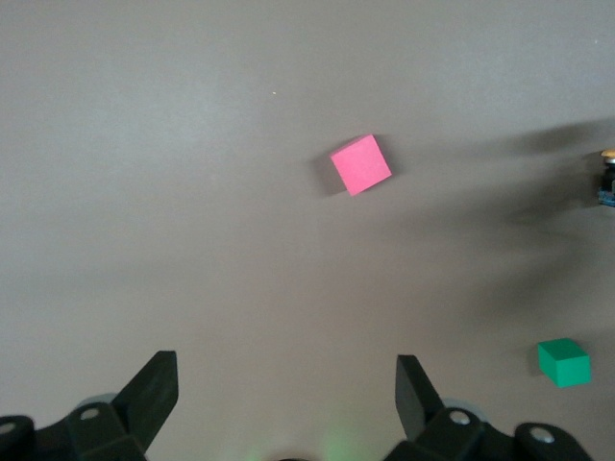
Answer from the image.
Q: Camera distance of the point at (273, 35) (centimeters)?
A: About 49.6 centimeters.
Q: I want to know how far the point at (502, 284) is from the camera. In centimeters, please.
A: About 58.3 centimeters.
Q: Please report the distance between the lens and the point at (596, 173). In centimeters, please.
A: About 53.6 centimeters.
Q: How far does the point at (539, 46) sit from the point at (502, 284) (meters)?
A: About 0.342 meters.
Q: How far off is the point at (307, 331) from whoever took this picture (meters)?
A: About 0.610 meters.
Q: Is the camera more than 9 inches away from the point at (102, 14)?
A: Yes.
